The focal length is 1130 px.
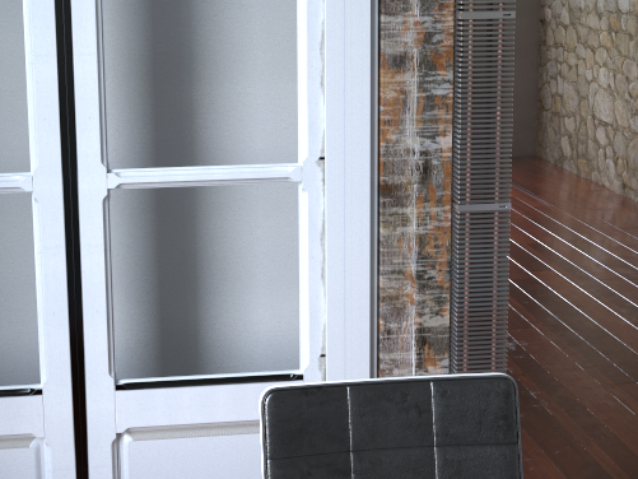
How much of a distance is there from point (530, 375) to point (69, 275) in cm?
261

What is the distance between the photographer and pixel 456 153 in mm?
2369

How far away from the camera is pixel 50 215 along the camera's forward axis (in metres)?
2.26

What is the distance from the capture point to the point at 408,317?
244cm

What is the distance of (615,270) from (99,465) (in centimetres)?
409

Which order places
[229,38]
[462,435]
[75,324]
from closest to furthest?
[462,435] < [75,324] < [229,38]

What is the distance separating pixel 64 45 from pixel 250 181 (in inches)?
18.5

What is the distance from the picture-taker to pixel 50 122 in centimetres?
222

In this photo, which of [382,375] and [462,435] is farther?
[382,375]

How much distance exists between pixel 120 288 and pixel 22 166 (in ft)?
1.23

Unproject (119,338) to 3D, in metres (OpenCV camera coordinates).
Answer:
(-0.48, 0.24, 2.72)

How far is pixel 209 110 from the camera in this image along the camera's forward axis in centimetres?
262

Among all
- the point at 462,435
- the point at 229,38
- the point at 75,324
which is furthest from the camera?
the point at 229,38

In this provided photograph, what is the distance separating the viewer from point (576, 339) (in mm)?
4915

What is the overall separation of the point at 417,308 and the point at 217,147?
61cm

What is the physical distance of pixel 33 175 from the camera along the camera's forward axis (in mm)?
2238

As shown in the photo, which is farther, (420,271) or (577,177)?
(577,177)

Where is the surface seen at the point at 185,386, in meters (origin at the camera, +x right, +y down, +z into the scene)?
(-0.28, 0.31, 2.40)

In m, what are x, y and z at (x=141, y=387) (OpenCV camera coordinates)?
(-0.37, 0.31, 2.39)

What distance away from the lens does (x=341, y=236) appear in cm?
237

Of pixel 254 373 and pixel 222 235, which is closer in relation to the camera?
pixel 254 373

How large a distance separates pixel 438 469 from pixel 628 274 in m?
4.24

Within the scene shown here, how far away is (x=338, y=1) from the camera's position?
88.6 inches
